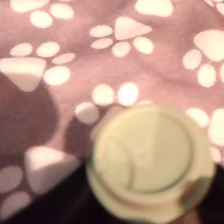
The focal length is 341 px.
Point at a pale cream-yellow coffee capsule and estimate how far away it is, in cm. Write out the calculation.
Position in the image: (150, 160)
Edge pixels: (91, 153), (213, 179)
Span in pixels = sqrt((213 - 91)**2 + (179 - 153)**2) = 125 px
Physical span ~ 3.3 cm
Distance = focal length * physical span / span in pixels = 341 * 3.3 / 125 = 9.0 cm
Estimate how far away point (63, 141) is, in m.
0.14
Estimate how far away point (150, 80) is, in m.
0.16
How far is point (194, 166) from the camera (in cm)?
8.8
